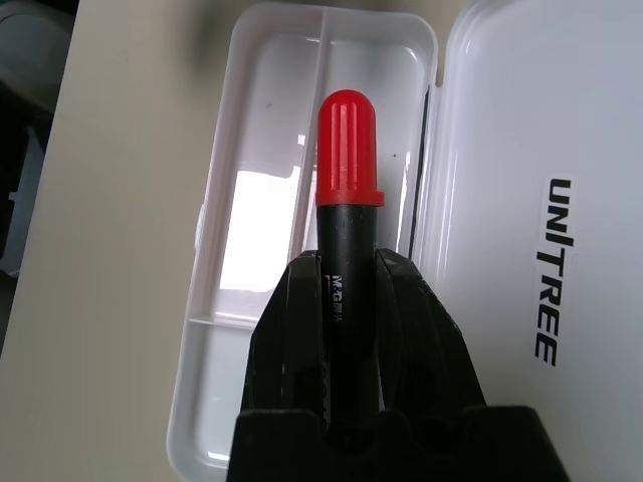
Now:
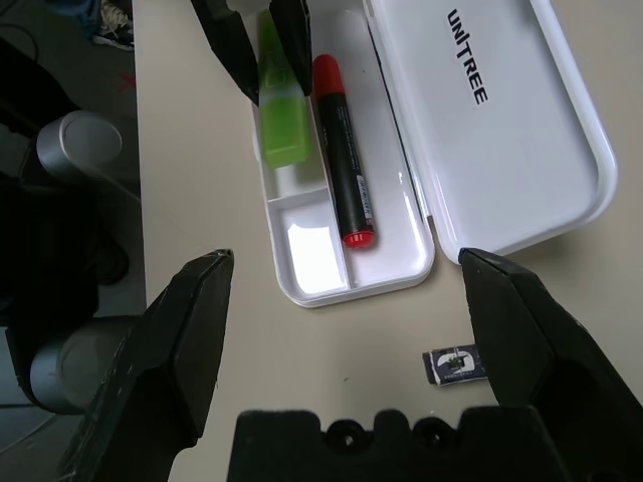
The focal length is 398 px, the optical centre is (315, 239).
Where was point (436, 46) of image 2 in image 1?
[513, 207]
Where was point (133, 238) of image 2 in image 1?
hidden
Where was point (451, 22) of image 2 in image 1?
[554, 194]
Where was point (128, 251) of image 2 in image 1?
hidden
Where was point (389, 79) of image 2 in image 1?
[425, 195]
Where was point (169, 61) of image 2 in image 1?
[125, 24]
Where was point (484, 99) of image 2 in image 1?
[550, 360]
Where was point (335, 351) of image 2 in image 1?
out of view
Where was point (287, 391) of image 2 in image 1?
out of view
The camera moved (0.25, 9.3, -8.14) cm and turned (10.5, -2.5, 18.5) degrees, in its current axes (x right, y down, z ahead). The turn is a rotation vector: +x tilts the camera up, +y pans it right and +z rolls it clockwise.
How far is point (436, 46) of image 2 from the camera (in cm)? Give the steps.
Same point in image 1: (513, 207)
Lens distortion: small
With the camera's turn undone = (513, 207) rotated by (-10.5, 2.5, -18.5) degrees = (523, 214)
Shift in y = 214 − 46 = 168 px
Pixels from centre = 214 − 239 = -25 px
Depth = (focal length × move down − pixels from centre × move ahead) ÷ shift = (398 × 9.3 − (-25) × (-8.14)) ÷ 168 = (3701.4 − 203.5) ÷ 168 = 3497.9 ÷ 168 = 20.8 cm
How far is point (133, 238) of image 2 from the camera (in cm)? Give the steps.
Same point in image 1: hidden, so can't triangulate
Estimated depth ≈ 102.7 cm
